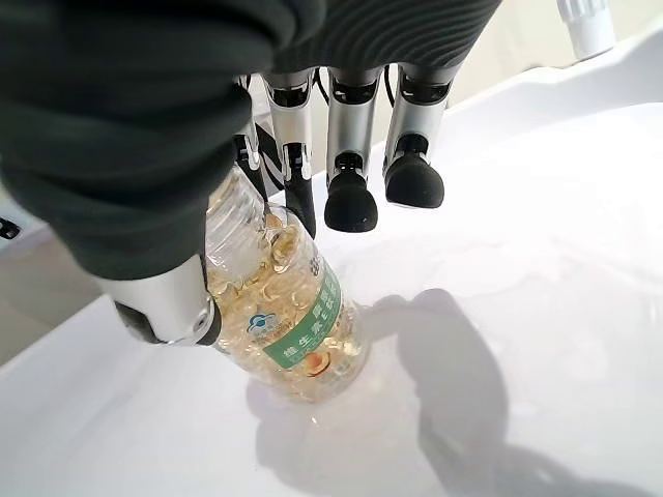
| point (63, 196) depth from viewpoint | 4.5 cm |
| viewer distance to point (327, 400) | 15.0 cm |
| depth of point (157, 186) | 4.9 cm |
